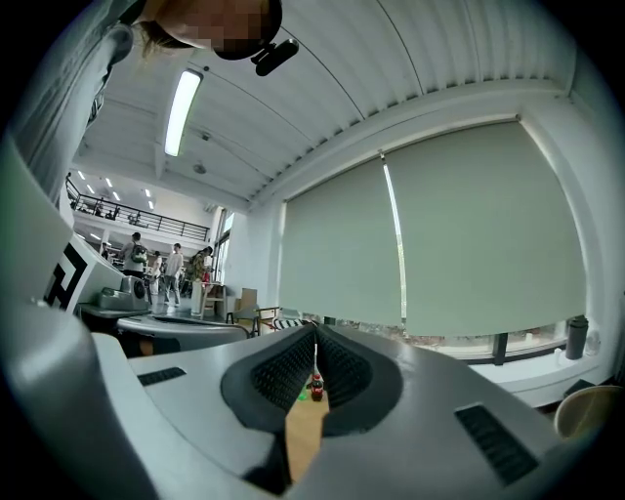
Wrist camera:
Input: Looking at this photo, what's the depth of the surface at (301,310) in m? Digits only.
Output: 2.05
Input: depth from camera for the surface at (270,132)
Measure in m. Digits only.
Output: 1.74
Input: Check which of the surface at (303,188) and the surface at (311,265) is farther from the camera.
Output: surface at (303,188)
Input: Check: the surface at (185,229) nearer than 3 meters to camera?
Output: No
